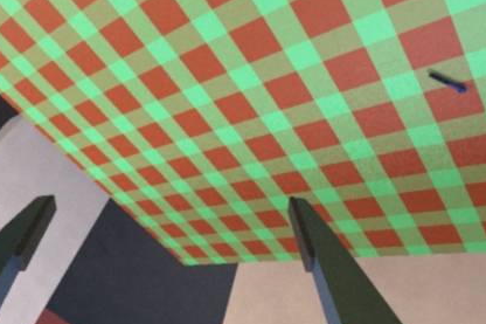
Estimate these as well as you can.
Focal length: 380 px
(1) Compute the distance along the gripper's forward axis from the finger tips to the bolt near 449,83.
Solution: 93 mm forward.
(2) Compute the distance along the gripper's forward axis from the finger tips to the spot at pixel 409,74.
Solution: 103 mm forward.
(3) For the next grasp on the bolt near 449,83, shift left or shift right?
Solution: Looks like right.
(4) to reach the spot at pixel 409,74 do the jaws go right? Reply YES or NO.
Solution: YES.
